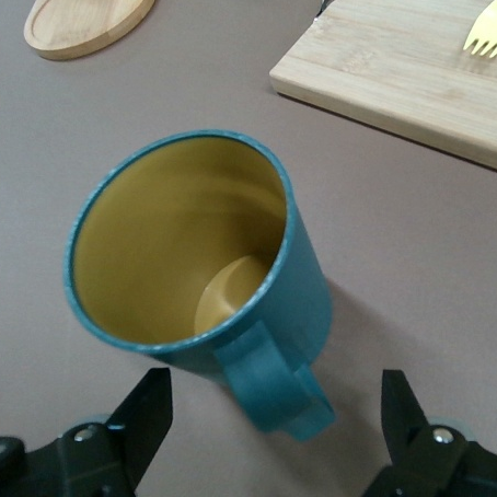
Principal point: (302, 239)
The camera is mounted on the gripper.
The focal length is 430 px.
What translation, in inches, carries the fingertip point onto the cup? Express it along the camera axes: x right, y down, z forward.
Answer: [-1.8, -1.8, 2.2]
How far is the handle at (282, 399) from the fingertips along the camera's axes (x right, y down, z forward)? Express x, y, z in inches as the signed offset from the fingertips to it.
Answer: [0.2, -0.6, -1.6]
